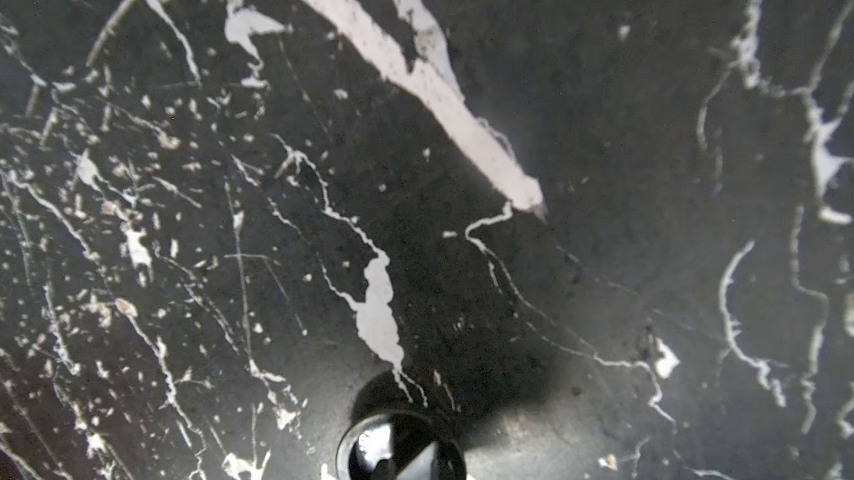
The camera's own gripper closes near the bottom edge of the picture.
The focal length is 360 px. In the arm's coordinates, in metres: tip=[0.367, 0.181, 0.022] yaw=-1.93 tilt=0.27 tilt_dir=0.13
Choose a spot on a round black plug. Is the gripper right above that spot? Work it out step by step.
Round black plug: at (360, 447)
Going straight down, the gripper lands at: (419, 457)
Error right in the image ≈ -0.017 m
Error up in the image ≈ 0.001 m
Image right, in the arm's axes = (cos(yaw), sin(yaw)) = (cos(-1.93), sin(-1.93)) = (-0.352, -0.936)
Image up, in the arm's axes = (-sin(yaw), cos(yaw)) = (0.936, -0.352)
Move = error right × image right + error up × image up = -0.017 × (-0.352, -0.936) + 0.001 × (0.936, -0.352) = (0.007, 0.016) m
New position = tip + move = (0.367, 0.181) + (0.007, 0.016) = (0.374, 0.197) m
Distance to move = √(0.007² + 0.016²) = 0.017 m
Lined up (within 0.02 m)? 0.017 < 0.02, so yes
